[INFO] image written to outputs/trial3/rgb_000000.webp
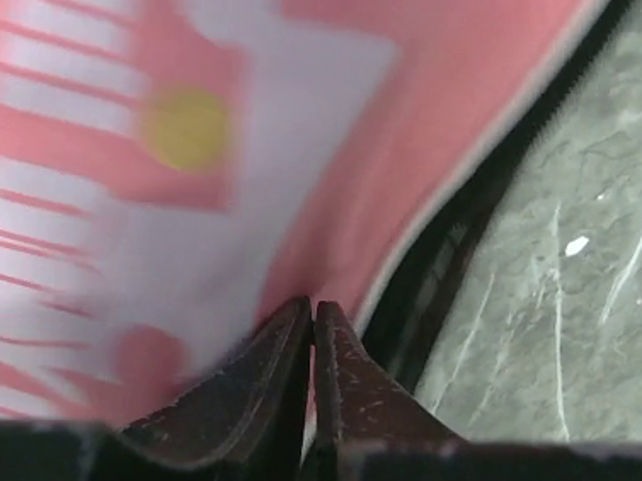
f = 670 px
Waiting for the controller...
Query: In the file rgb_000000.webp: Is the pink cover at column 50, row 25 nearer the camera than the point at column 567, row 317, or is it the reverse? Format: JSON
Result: {"result": "pink cover at column 50, row 25"}
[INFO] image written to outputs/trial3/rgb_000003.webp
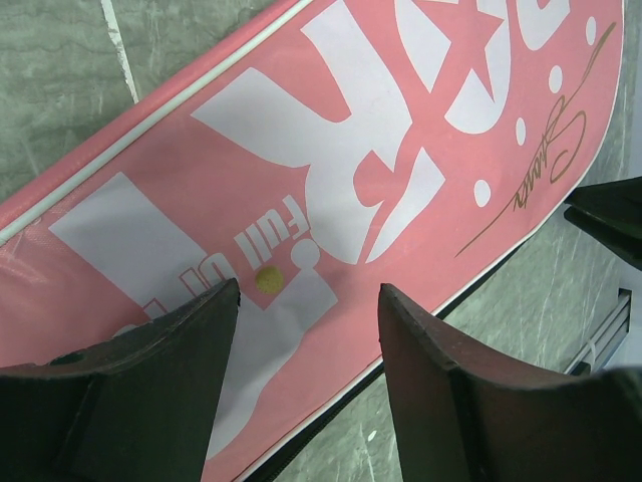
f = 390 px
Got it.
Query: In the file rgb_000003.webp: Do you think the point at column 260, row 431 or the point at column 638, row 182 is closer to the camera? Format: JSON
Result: {"result": "point at column 260, row 431"}
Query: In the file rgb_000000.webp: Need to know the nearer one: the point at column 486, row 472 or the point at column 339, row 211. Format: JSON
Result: {"result": "point at column 486, row 472"}
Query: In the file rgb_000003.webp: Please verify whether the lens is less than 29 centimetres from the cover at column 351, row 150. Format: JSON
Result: {"result": true}
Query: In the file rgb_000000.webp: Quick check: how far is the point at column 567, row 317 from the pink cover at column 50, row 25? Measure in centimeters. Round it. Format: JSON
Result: {"result_cm": 16}
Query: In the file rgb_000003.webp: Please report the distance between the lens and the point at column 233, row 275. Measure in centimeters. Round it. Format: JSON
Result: {"result_cm": 15}
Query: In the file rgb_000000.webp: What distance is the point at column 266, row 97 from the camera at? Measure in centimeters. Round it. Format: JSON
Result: {"result_cm": 14}
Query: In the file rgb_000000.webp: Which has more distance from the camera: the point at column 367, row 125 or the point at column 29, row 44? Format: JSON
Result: {"result": "point at column 367, row 125"}
